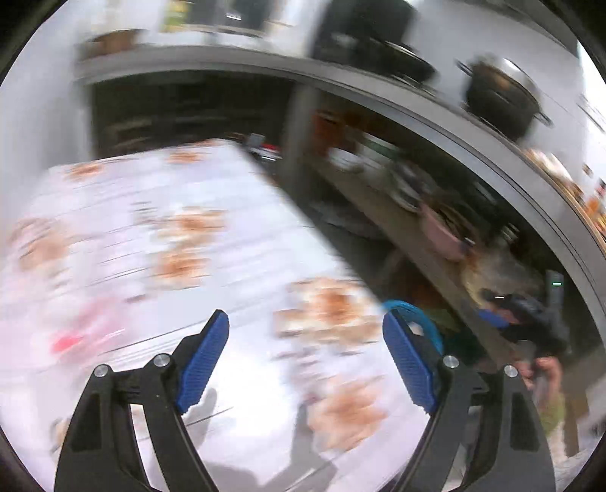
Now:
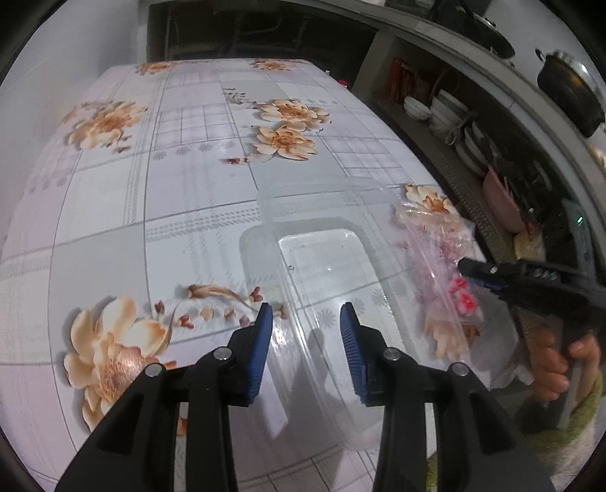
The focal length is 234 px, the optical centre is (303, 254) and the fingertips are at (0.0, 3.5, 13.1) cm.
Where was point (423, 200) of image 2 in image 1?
[313, 295]
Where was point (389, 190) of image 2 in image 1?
[270, 299]
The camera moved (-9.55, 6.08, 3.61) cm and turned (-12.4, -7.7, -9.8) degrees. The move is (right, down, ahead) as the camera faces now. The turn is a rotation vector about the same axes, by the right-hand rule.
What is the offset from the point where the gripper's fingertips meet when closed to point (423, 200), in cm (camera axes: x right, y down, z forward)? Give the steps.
In image 1: (313, 295)
Lens distortion: too large to triangulate
Depth ≈ 25.3 cm
Right of the camera ≈ 14.6 cm
Down from the camera ≈ -6.6 cm
Offset = (right, down, depth) - fingertips = (14.6, -6.6, 25.3) - (0.0, 3.5, 13.1) = (14.6, -10.1, 12.2) cm
Between the fingers? no
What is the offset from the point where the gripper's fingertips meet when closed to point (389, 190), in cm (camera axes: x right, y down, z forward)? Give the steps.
In image 1: (270, 299)
Lens distortion: small
Corrected for the turn = (270, 299) rotated by (12.4, 7.7, 9.8) degrees = (299, 244)
Parallax in x = 299 - 389 = -90 px
Pixels from centre = 299 - 303 = -4 px
Depth = (focal length · move right - pixels from centre · move ahead) / parallax = (234 · (-9.55) - (-4) · 3.61) / (-90) = (-2234.7 - (-14.44)) / (-90) = -2220.26 / (-90) = 24.7 cm
Right of the camera ≈ 9.8 cm
Down from the camera ≈ -7.3 cm
Offset = (right, down, depth) - fingertips = (9.8, -7.3, 24.7) - (0.0, 3.5, 13.1) = (9.8, -10.8, 11.6) cm
Between the fingers? no
